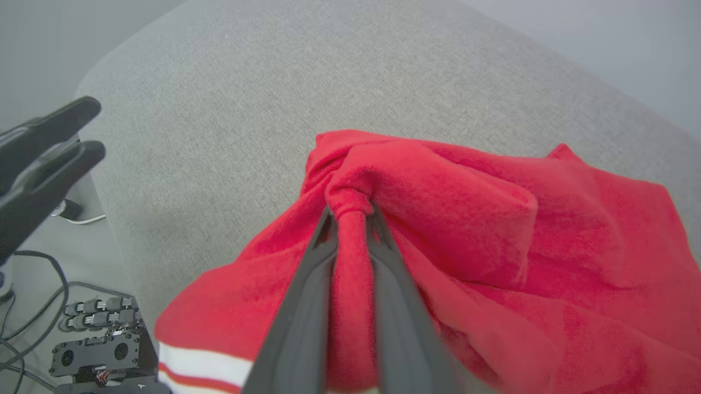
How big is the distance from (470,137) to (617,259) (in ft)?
0.44

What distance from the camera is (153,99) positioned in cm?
32.1

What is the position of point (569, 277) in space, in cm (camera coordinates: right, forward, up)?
(14.8, 17.3, -5.6)

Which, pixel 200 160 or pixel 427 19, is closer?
pixel 200 160

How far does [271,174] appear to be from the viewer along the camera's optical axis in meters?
0.25

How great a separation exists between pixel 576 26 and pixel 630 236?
33.6 centimetres

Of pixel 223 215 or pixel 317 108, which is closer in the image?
pixel 223 215

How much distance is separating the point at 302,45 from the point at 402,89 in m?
0.14

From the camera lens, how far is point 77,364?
391 millimetres

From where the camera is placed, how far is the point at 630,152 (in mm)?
220

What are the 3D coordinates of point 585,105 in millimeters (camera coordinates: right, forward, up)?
(226, 247, 85)

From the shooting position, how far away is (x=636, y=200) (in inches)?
7.30

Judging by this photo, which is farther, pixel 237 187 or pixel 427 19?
pixel 427 19

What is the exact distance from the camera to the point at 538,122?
9.36 inches

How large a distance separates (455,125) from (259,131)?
189 mm

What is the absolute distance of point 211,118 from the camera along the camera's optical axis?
0.29m

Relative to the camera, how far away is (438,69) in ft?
0.91
